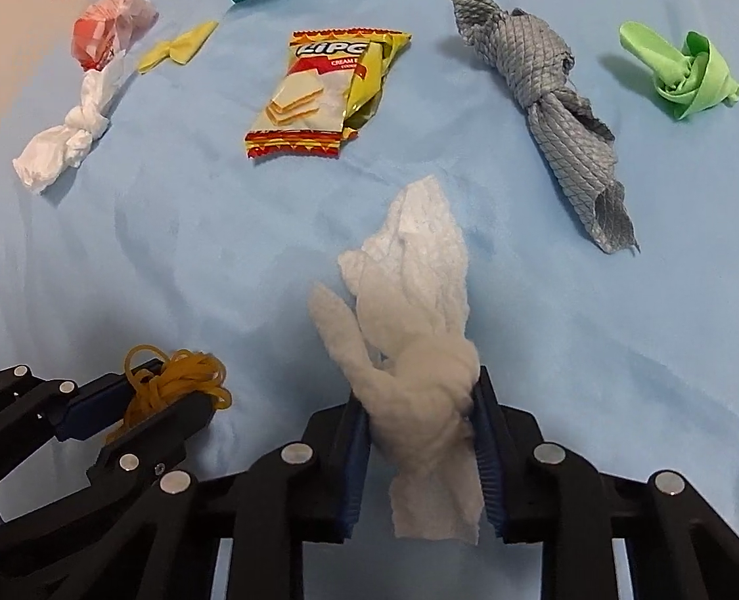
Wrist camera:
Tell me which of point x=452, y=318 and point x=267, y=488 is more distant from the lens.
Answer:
point x=452, y=318
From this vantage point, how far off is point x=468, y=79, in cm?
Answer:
17.0 cm
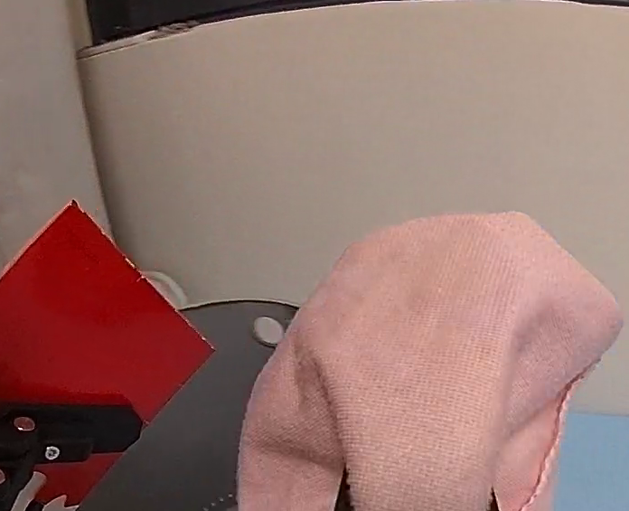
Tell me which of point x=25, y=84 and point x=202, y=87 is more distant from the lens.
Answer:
point x=202, y=87
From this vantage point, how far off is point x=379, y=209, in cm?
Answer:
61.9 cm
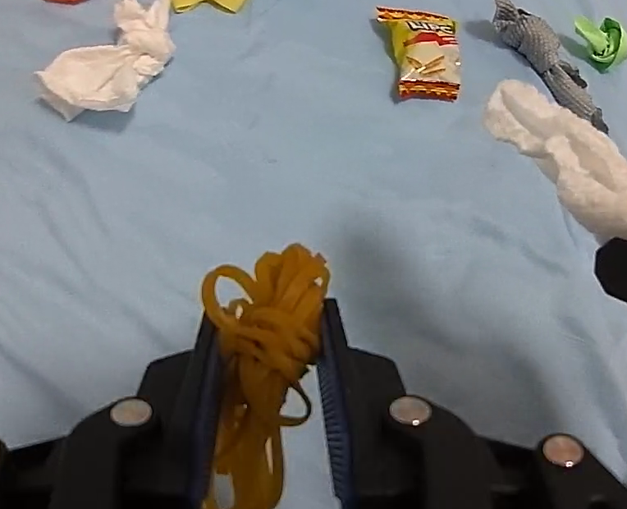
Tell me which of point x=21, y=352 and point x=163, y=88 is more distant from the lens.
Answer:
point x=163, y=88
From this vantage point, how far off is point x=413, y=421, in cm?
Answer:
7.7 cm
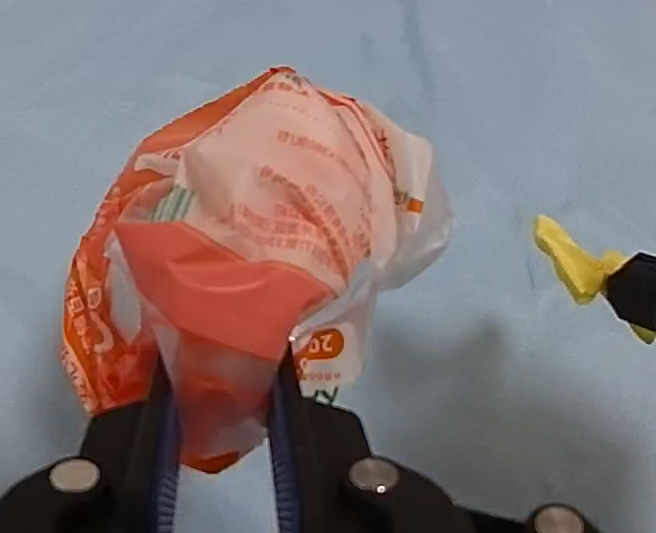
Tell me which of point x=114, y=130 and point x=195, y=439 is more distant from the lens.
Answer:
point x=114, y=130
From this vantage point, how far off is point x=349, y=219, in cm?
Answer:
11.2 cm
